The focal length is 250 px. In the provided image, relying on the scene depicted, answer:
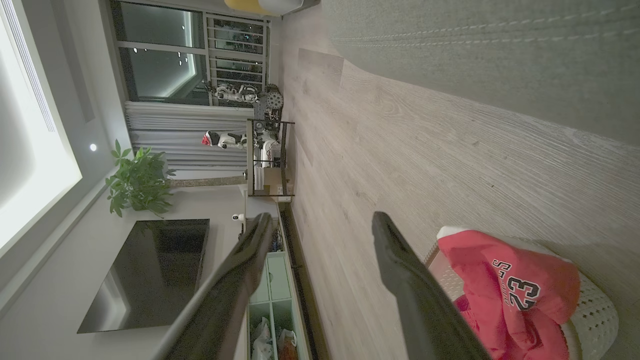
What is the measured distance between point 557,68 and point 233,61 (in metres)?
4.129

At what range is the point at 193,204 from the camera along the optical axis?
3.073m

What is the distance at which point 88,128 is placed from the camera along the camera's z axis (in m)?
3.196

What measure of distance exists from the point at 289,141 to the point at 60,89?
2.730 metres

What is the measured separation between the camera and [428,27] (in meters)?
0.209

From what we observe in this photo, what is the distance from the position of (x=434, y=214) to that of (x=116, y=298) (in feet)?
8.321

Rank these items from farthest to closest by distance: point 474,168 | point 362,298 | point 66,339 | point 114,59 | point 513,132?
1. point 114,59
2. point 66,339
3. point 362,298
4. point 474,168
5. point 513,132

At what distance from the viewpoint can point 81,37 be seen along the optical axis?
115.15 inches

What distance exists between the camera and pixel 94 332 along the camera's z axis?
1784 millimetres

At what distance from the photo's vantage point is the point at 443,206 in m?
0.618

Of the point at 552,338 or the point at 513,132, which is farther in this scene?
the point at 513,132

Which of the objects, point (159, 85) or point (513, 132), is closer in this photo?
point (513, 132)

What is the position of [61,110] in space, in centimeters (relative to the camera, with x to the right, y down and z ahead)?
(-298.7, -81.7, 278.4)

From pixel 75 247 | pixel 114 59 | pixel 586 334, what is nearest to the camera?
pixel 586 334

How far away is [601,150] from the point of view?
0.329 meters

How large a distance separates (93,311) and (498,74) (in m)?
2.811

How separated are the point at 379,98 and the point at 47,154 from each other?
3.544 m

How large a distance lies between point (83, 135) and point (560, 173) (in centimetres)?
438.6

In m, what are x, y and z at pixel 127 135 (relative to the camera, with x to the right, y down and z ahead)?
(-2.789, -0.654, 3.592)

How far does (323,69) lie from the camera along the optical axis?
1.549m

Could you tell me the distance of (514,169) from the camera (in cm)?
44.8

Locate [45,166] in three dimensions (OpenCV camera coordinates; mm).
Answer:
(-2911, -156, 2554)

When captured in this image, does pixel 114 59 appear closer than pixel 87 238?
No
